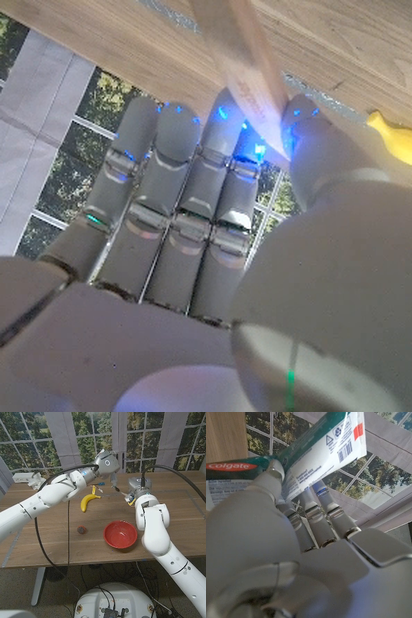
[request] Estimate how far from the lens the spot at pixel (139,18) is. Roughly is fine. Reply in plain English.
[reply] 44 centimeters, roughly.
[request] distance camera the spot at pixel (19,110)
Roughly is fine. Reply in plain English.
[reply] I'd estimate 63 centimeters.
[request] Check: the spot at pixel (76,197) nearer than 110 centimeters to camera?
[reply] Yes.
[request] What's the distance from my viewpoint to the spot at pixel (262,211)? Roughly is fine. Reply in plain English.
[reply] Estimated at 66 centimeters.
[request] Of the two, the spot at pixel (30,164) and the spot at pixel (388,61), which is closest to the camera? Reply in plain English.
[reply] That would be the spot at pixel (388,61).
